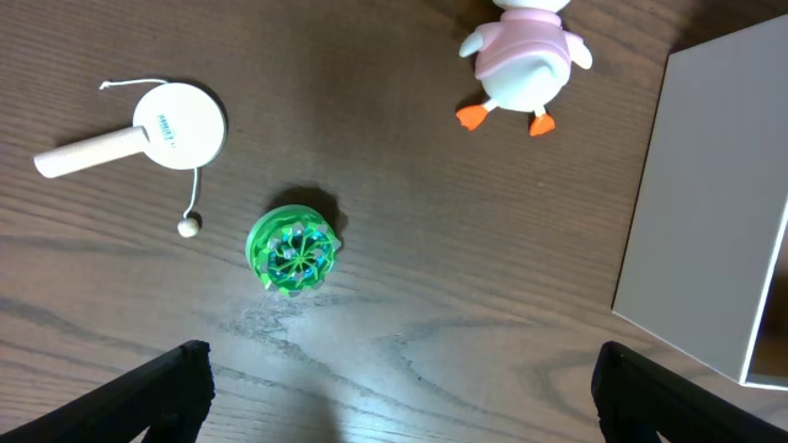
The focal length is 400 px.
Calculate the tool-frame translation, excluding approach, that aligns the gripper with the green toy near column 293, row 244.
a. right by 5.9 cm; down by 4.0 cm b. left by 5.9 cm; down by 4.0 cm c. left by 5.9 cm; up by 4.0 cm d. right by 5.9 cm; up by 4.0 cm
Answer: b
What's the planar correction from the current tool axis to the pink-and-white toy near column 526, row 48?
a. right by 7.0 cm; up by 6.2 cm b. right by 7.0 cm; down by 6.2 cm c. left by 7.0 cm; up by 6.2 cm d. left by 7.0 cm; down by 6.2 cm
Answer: a
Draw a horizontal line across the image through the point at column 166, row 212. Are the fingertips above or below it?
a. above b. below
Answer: b
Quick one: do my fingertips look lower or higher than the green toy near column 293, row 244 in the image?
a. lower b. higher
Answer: a
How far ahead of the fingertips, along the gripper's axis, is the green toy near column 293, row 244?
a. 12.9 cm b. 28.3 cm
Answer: a
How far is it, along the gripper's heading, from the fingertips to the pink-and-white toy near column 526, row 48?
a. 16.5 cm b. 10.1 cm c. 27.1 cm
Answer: a
